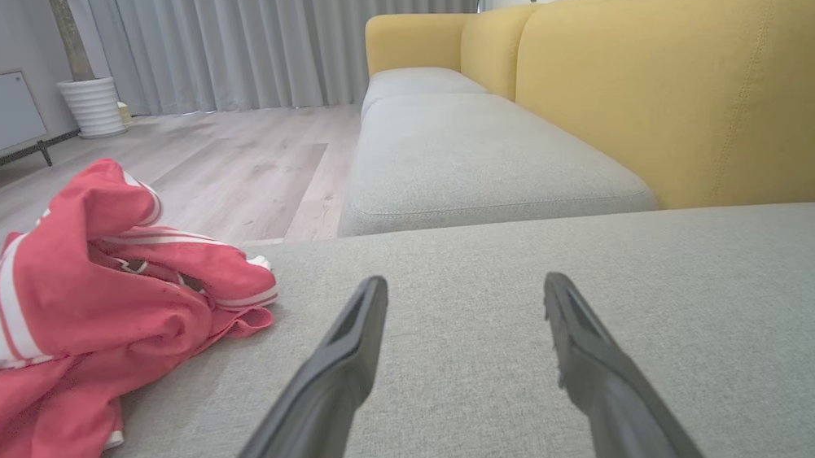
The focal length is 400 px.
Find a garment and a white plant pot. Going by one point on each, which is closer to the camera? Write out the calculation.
Garment: at (114, 293), depth: about 23.2 cm
White plant pot: at (89, 95), depth: about 253.7 cm
Comparison: 23.2 < 253.7
Closer: garment
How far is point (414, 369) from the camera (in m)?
0.270
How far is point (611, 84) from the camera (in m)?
0.902
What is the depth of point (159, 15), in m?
3.053
